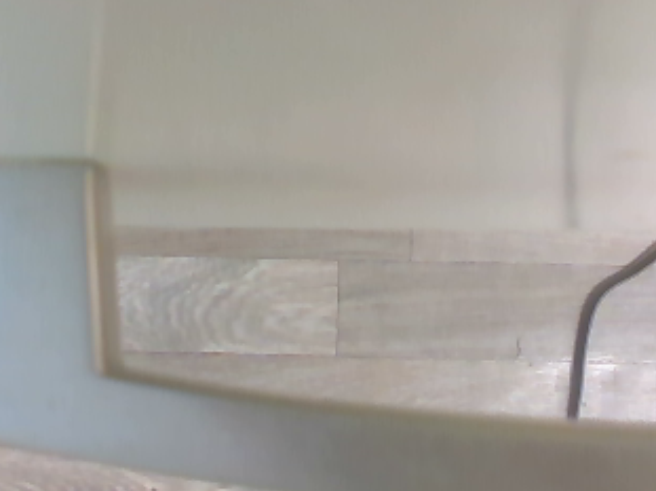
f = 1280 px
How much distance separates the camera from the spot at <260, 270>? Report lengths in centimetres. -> 86.1 cm
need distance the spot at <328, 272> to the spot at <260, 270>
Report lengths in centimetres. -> 4.6 cm
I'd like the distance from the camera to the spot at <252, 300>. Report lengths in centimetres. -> 86.1 cm
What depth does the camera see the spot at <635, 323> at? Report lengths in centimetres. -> 86.6 cm
